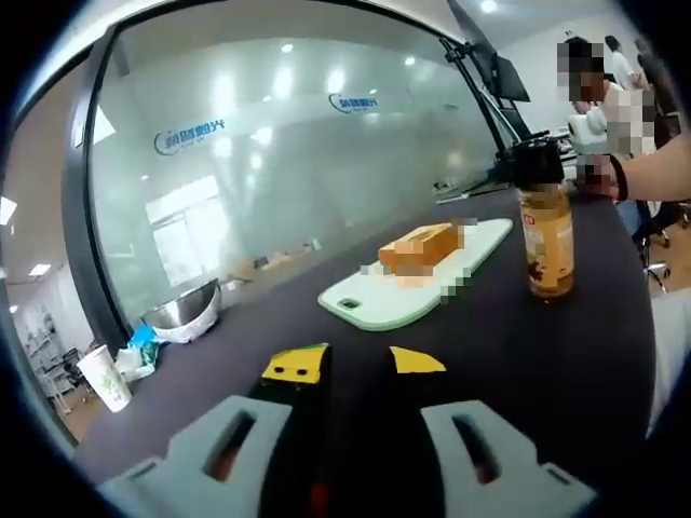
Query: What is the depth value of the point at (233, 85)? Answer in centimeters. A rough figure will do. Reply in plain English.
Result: Looking through the camera, the point at (233, 85) is about 57 cm away.
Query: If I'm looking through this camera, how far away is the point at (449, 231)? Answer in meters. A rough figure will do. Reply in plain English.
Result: The estimated depth of the point at (449, 231) from the camera is 0.30 m.
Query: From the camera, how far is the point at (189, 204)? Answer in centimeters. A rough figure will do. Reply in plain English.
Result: The point at (189, 204) sits 51 cm from the camera.
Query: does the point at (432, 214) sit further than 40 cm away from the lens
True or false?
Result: True
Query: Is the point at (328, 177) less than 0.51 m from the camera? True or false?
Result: False
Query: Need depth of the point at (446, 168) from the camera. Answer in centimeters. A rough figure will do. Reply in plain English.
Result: The z-distance from the camera to the point at (446, 168) is 119 cm.
